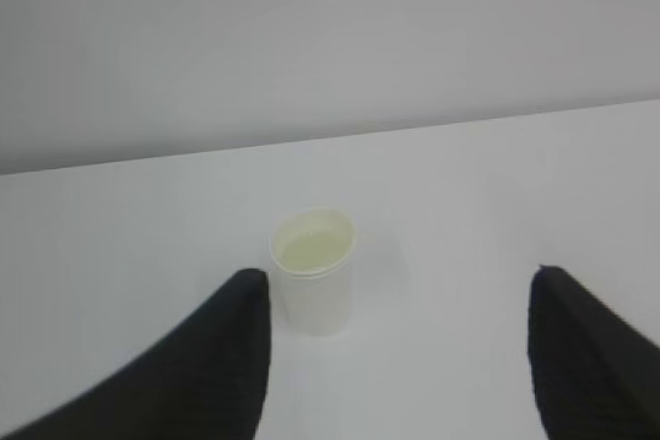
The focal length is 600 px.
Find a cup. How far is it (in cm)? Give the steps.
Pixel: (310, 246)
Edges: (313, 210), (313, 335)
Apparent size = 335 - 210 = 125 px
Real size ≈ 9.5 cm
Depth = focal length × real size / apparent size = 600 × 9.5 / 125 = 45.6 cm
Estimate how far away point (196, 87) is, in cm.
68.6
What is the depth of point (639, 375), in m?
0.081
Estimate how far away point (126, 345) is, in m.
0.467
